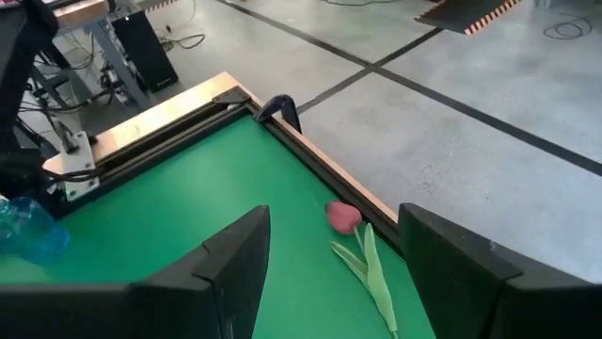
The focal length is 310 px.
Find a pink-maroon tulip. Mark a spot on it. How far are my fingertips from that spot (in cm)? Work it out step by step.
Where the fingertips would meet: pixel (329, 219), depth ≈ 10.9 cm
Pink-maroon tulip: pixel (343, 216), depth ≈ 35.7 cm
Ahead = object depth - fingertip depth = 35.7 - 10.9 = 24.8 cm
Right of the fingertips ≈ 4.1 cm
Down from the fingertips ≈ 3.9 cm
Straight-line distance = √(ahead² + right² + down²) = √(24.8² + 4.1² + 3.9²) = 25.4 cm
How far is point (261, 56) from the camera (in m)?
2.494
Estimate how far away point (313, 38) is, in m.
2.557
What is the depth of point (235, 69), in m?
2.421
